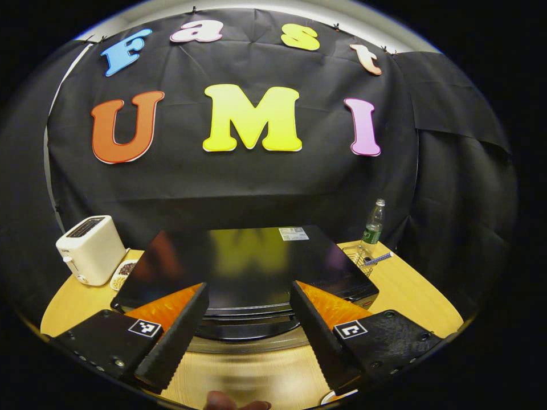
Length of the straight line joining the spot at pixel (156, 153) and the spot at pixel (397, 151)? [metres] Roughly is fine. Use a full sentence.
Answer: distance from the spot at pixel (156, 153) to the spot at pixel (397, 151) is roughly 0.97 metres
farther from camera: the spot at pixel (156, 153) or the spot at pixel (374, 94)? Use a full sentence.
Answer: Ranking the spot at pixel (156, 153) and the spot at pixel (374, 94) by depth, the farther comes out as the spot at pixel (374, 94).
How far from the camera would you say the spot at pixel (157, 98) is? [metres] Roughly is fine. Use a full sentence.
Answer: Looking through the camera, the spot at pixel (157, 98) is about 0.42 metres away.
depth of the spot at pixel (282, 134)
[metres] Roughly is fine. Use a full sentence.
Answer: The estimated depth of the spot at pixel (282, 134) from the camera is 0.58 metres.
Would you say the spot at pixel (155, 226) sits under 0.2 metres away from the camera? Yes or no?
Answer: No
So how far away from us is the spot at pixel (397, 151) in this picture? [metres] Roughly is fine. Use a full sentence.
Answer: In camera coordinates, the spot at pixel (397, 151) has a depth of 0.66 metres.
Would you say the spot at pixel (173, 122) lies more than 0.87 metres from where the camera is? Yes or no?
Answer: No
